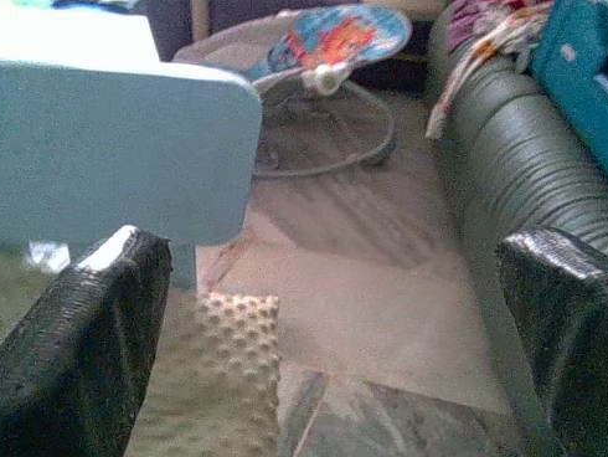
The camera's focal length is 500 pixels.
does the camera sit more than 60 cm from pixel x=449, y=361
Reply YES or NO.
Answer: YES.
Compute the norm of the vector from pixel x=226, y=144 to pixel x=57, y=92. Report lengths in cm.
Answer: About 16.2 cm.
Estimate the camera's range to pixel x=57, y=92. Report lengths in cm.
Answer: About 46.2 cm.
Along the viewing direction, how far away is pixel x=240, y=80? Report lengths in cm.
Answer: About 48.6 cm.
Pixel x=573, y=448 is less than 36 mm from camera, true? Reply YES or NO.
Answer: NO.
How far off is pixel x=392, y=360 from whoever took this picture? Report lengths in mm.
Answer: About 1025 mm.
